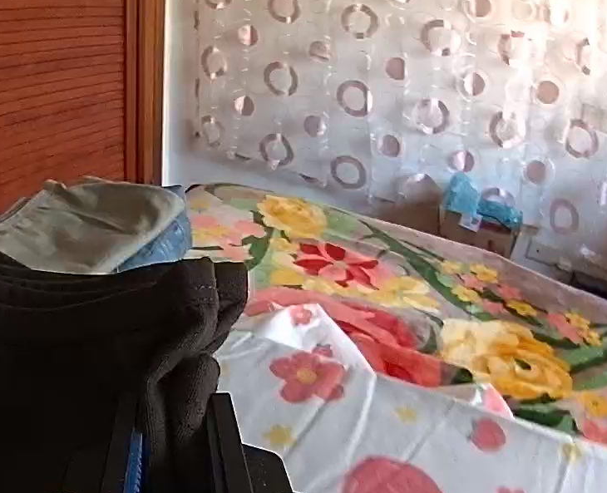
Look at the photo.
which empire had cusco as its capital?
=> the inca empire
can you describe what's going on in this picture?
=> it's a bedroom with a bed covered in bright flowery fabric, with a white flowery piece lying over the near part. folded clothes are stacked at the left, with a dark one close to the camera by the gripper. behind the bed there's a pale wall with a patterned covering, and a reddish-brown slatted panel stands on the left.
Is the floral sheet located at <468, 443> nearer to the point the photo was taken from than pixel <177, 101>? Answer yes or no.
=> Yes.
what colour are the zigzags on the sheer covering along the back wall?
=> they aren't zigzags, the pattern is pinkish-brown circles and rings.
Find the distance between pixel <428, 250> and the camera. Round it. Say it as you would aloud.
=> One hundred thirty centimetres.
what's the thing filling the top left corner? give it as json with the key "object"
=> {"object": "reddish-brown slatted wooden panel"}
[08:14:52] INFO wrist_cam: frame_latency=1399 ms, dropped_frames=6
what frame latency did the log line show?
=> the frame latency was 1399 ms.
